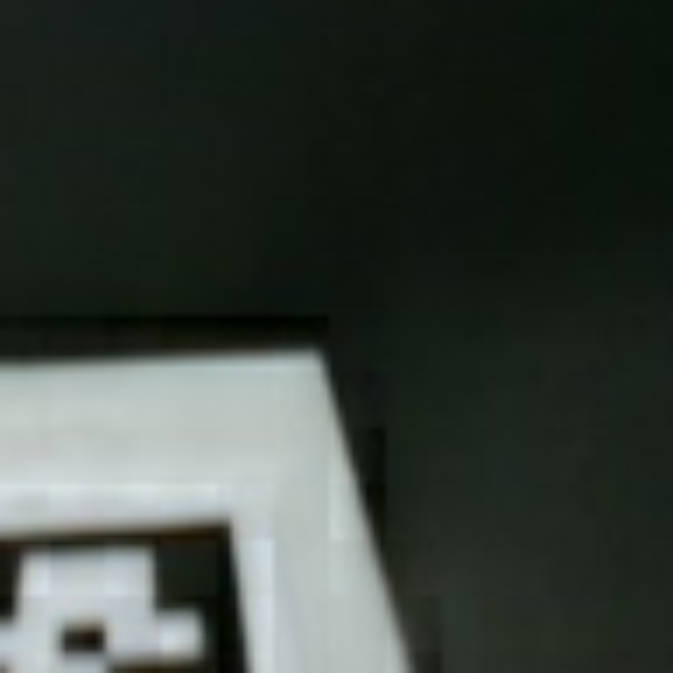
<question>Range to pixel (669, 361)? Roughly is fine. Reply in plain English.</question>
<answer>The distance between the lens and pixel (669, 361) is 10 centimetres.</answer>
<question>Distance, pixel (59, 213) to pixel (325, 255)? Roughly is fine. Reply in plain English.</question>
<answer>Straight-line distance, pixel (59, 213) to pixel (325, 255): 2 centimetres.</answer>
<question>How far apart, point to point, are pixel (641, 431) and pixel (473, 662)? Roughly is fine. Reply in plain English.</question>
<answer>The distance separating pixel (641, 431) and pixel (473, 662) is roughly 2 centimetres.</answer>
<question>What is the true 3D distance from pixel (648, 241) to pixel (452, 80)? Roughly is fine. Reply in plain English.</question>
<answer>The real-world distance between pixel (648, 241) and pixel (452, 80) is approximately 2 centimetres.</answer>
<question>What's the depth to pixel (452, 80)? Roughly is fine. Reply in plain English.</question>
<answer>From the viewpoint of this photo, pixel (452, 80) is 9 centimetres away.</answer>
